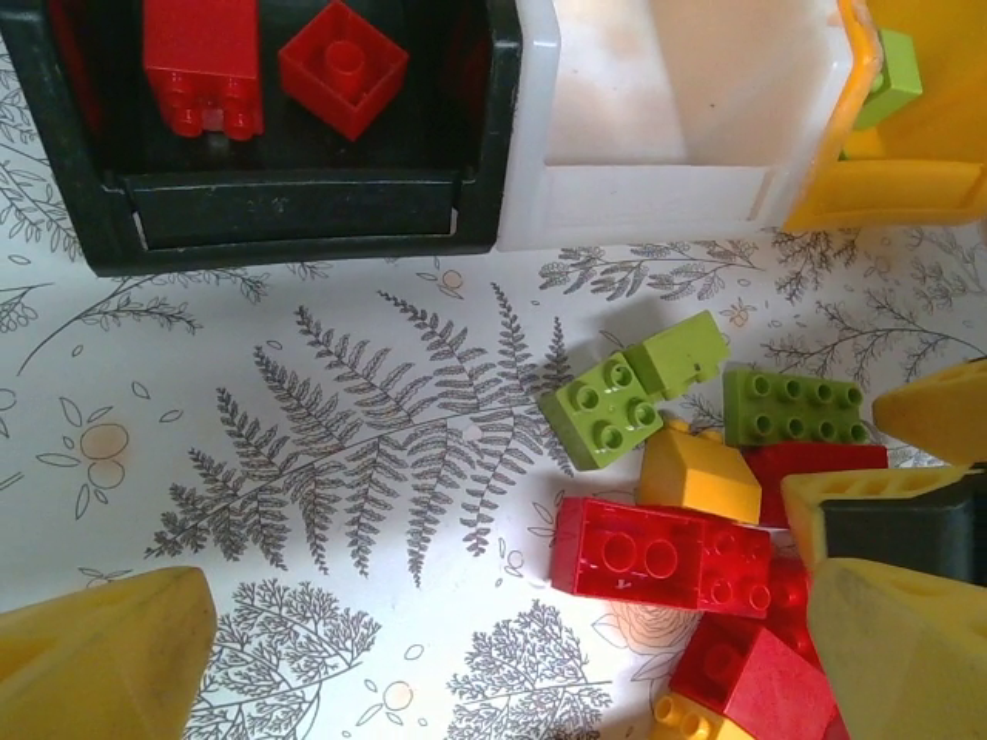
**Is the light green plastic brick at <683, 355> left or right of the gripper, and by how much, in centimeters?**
Right by 6.3 centimeters

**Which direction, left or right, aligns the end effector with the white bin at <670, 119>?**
Right

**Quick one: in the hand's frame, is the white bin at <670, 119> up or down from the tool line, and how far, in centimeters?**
Up by 5.6 centimeters

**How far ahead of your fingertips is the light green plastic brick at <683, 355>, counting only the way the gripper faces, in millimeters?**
125 millimeters

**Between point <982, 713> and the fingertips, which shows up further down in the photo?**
Point <982, 713>

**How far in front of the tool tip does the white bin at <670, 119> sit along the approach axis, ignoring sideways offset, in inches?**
8.9 inches

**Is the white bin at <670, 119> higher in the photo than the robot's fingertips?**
Yes

